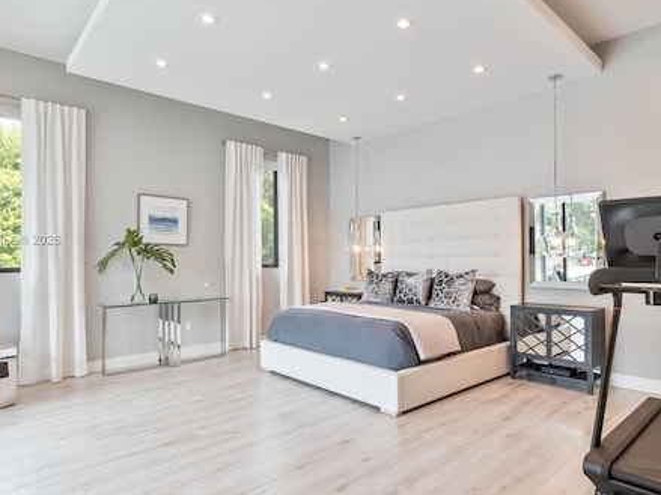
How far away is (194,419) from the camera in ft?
11.7

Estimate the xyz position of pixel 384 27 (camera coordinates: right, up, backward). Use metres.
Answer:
(0.42, 1.69, -3.39)

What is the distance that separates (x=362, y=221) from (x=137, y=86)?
3.48m

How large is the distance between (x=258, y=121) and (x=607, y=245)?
500cm

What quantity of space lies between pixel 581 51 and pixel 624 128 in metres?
0.90

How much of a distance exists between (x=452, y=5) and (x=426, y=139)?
2939 millimetres

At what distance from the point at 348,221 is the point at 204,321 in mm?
2642

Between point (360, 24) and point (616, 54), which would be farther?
point (616, 54)

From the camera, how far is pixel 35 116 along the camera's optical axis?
4.68 metres

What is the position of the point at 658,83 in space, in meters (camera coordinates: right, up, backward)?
(3.00, 1.50, -3.92)

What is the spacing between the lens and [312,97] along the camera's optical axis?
486cm

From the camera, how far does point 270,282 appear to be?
681cm

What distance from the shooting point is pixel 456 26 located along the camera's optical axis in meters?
3.34

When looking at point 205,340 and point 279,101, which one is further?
point 205,340

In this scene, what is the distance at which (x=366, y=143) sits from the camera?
6.83m

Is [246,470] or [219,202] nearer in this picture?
[246,470]

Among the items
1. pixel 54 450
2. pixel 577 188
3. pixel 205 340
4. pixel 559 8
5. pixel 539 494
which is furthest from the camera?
pixel 205 340

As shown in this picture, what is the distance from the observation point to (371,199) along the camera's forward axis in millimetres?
6737

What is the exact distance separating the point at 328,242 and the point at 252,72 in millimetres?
3665

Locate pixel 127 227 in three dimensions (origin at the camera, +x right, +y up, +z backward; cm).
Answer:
(-238, 23, -536)

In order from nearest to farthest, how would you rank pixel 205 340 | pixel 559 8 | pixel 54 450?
pixel 54 450 → pixel 559 8 → pixel 205 340

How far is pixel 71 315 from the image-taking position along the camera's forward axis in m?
4.91

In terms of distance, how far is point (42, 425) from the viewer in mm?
3492
